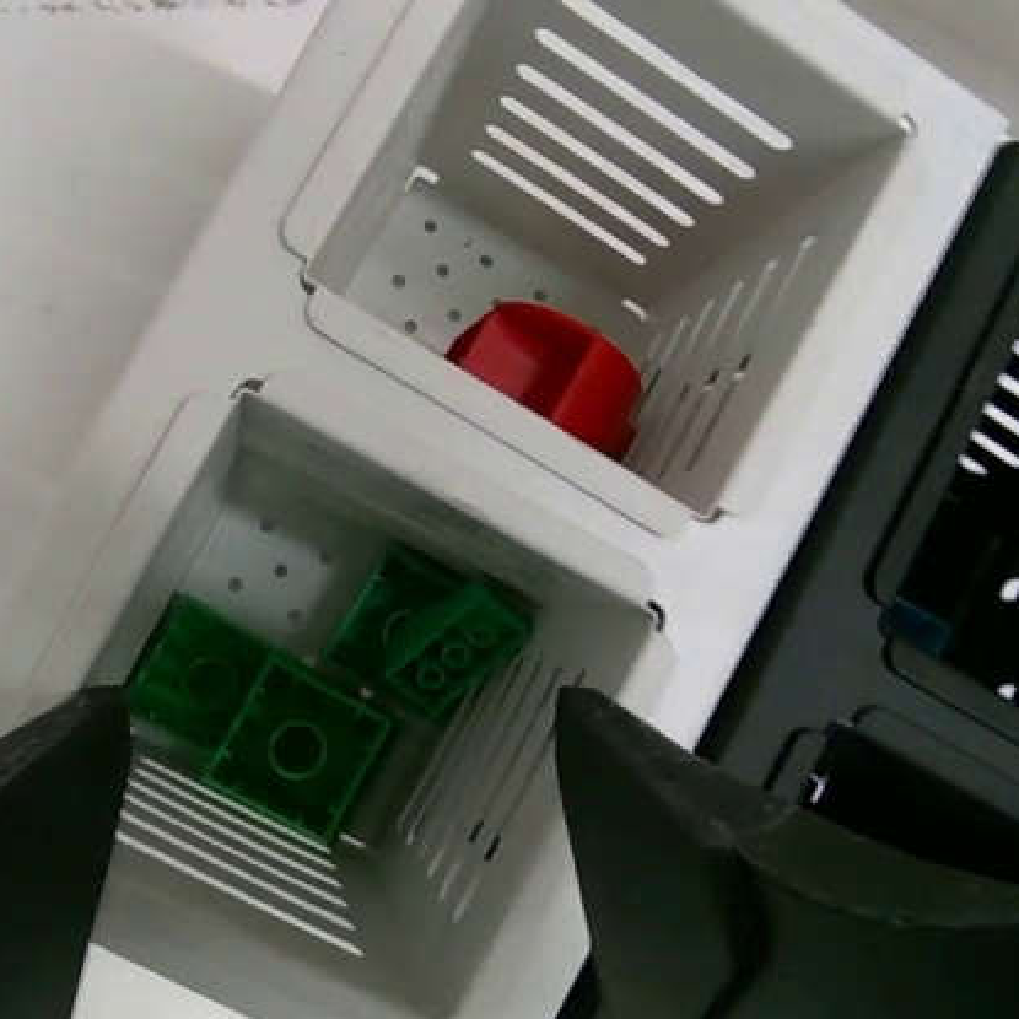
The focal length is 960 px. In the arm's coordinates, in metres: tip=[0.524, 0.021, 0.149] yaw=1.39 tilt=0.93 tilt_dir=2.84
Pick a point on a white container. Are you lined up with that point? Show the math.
White container: at (713, 178)
Spot straight below the gripper: (299, 683)
Offset right in the picture ≈ 0.079 m
Offset up in the picture ≈ 0.102 m
Picture right, in the arm's axes = (cos(yaw), sin(yaw)) = (cos(1.39), sin(1.39)) = (0.180, 0.984)
Picture up, in the arm's axes = (-sin(yaw), cos(yaw)) = (-0.984, 0.180)
Move = offset right · picture right + offset up · picture up = 0.079 · (0.180, 0.984) + 0.102 · (-0.984, 0.180) = (-0.086, 0.096) m
Goal = tip + move = (0.524, 0.021) + (-0.086, 0.096) = (0.438, 0.117) m
Distance to move = √((-0.086)² + 0.096²) = 0.129 m
Lined up (within 0.02 m)? 0.129 ≥ 0.02, so no
